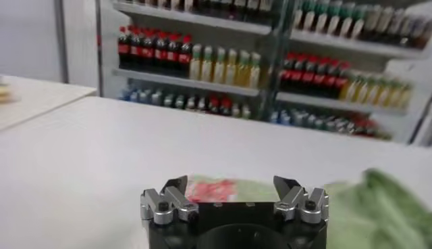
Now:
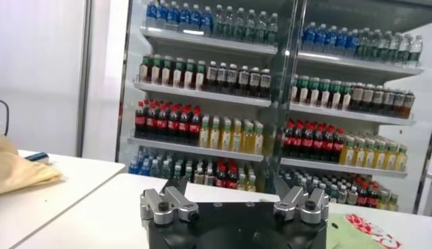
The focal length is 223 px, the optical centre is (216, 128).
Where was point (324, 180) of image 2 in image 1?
[321, 117]
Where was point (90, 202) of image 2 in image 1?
[43, 124]
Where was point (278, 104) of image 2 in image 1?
[278, 32]
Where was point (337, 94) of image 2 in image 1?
[348, 20]
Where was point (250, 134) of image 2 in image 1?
[245, 67]
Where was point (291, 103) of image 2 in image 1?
[293, 31]
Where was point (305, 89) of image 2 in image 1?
[311, 13]
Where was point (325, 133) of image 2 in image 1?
[327, 67]
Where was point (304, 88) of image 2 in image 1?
[310, 13]
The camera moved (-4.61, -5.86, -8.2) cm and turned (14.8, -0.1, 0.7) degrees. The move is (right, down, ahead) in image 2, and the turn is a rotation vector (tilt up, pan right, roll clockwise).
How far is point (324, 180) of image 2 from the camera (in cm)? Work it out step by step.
Match in image 1: (321, 117)
Lens distortion: small
With the camera's turn undone = (321, 117) rotated by (-14.8, 0.1, -0.7) degrees = (324, 174)
Shift in y = 174 - 180 = -6 px, too small to triangulate
Estimated depth ~ 156.1 cm
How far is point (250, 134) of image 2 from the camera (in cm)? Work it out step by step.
Match in image 1: (245, 67)
Lens distortion: small
With the camera's turn undone = (245, 67) rotated by (-14.8, 0.1, -0.7) degrees = (244, 126)
Shift in y = 126 - 134 = -8 px, too small to triangulate
Estimated depth ~ 144.6 cm
